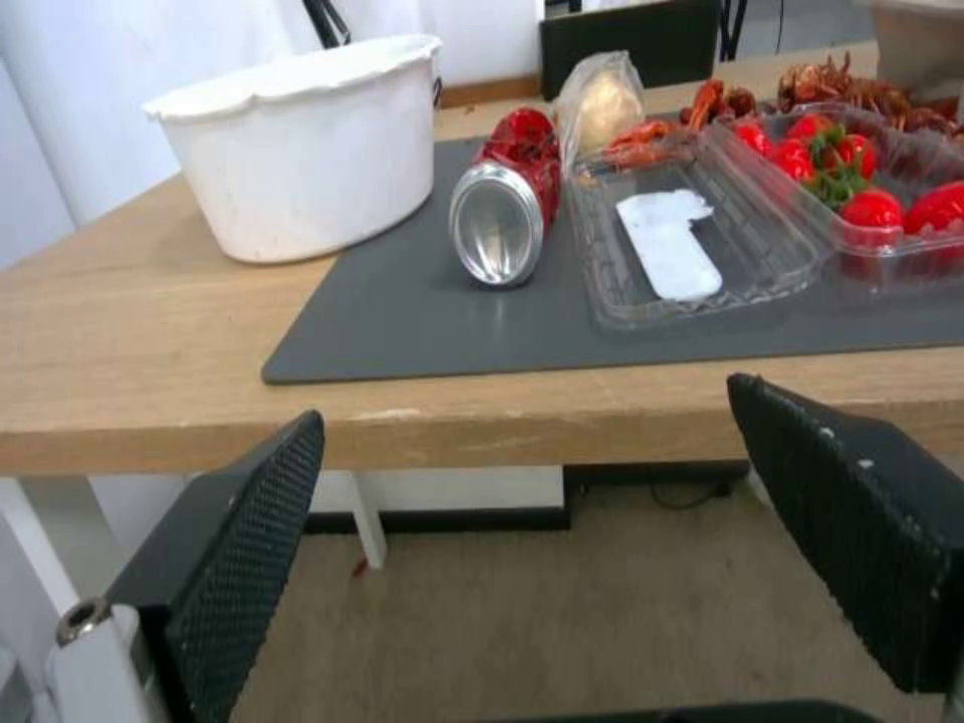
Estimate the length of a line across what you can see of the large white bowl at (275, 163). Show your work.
True span ≈ 18.7 cm
Opposite edges: (191, 187), (432, 120)
Span in pixels = √((432 - 191)² + (187 - 120)²) = 250 px
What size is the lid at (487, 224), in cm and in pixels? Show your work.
True span ≈ 5.5 cm
Opposite edges: (449, 224), (543, 224)
Span in pixels = 543 - 449 = 94 px
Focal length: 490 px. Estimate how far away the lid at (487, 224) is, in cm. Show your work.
Depth = focal length × true span / span in pixels = 490 × 5.5 / 94 = 28.7 cm
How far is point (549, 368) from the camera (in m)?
0.23
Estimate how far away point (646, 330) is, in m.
0.24
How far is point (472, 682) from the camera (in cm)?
91.4
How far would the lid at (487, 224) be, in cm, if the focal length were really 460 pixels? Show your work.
Depth = focal length × true span / span in pixels = 460 × 5.5 / 94 = 26.9 cm
